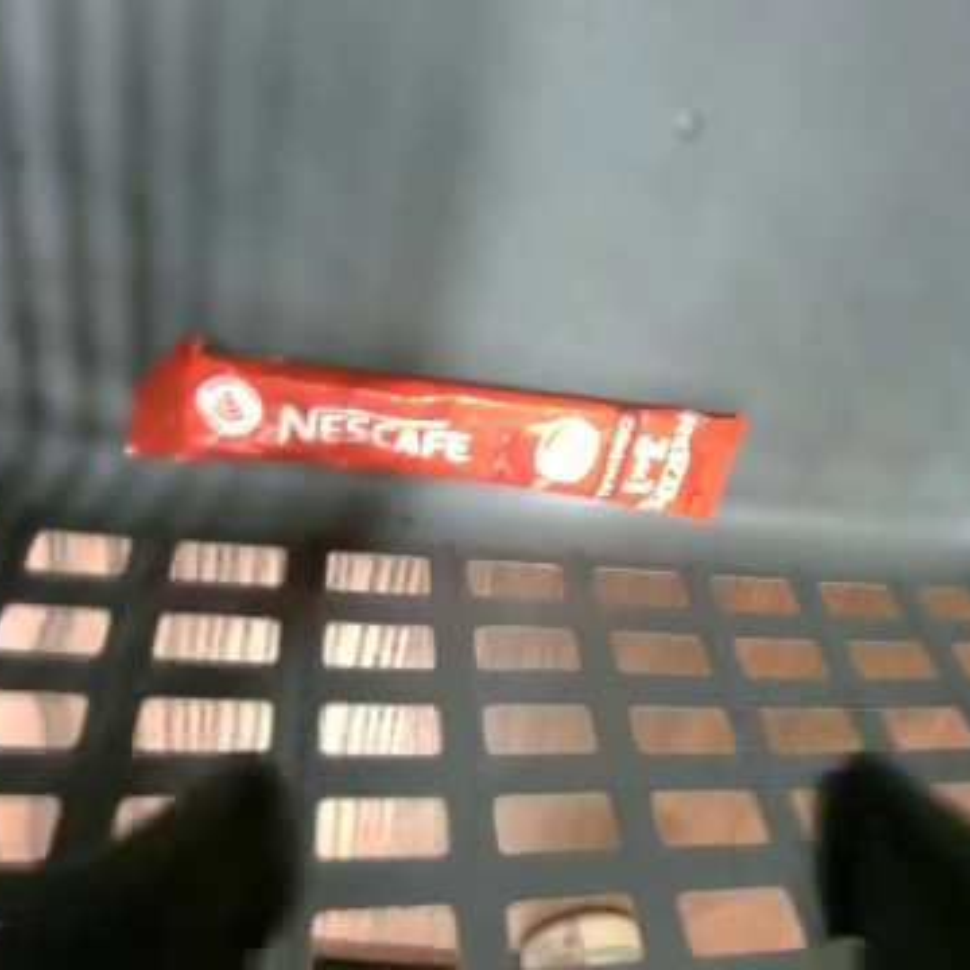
If the gripper wants to steer clear of the Nescafe sachet, which way should it move laterally?

Right.

In this photo, which way must the Nescafe sachet travel vertically to reach the basket near (833, 216): up or down?

Up.

quick one: does the Nescafe sachet move right or left to get to the basket near (833, 216)?

Right.

